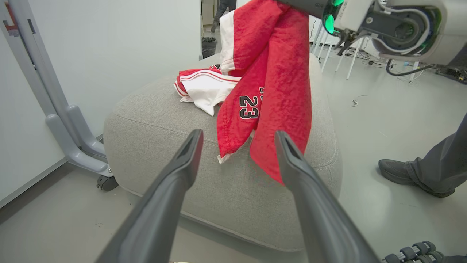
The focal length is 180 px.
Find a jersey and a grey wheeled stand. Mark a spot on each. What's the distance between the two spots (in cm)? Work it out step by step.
Jersey: pixel (280, 73), depth ≈ 24.0 cm
Grey wheeled stand: pixel (73, 145), depth ≈ 59.2 cm
Gap across the image ≈ 63.2 cm
Depth gap = 59.2 - 24.0 = 35.2 cm
Distance = sqrt(gap across the image^2 + depth gap^2) = sqrt(63.2^2 + 35.2^2) = 72.3 cm
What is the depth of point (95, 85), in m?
0.647
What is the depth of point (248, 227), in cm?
37.2
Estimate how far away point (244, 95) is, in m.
0.280
